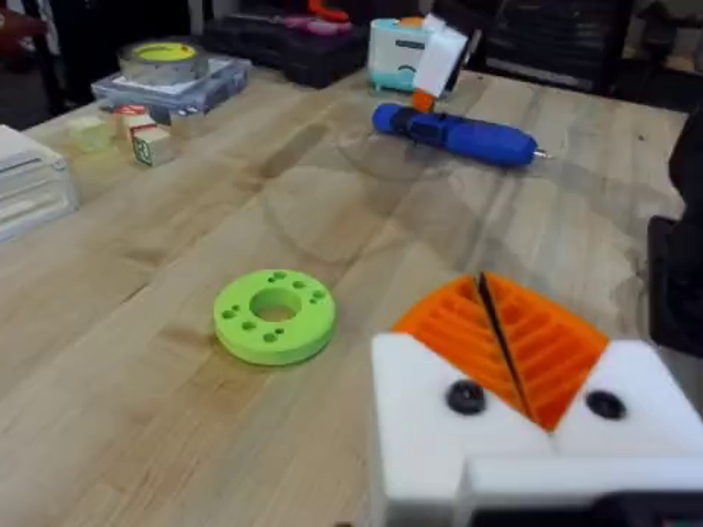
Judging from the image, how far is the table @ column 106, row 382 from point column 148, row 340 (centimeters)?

4.3 cm

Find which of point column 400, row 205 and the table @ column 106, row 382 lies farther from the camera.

Point column 400, row 205

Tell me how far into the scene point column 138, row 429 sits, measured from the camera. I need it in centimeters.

32.1 cm

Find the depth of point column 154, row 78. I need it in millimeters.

680 mm

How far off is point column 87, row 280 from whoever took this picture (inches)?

16.9 in

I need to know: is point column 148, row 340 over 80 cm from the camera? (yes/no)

No

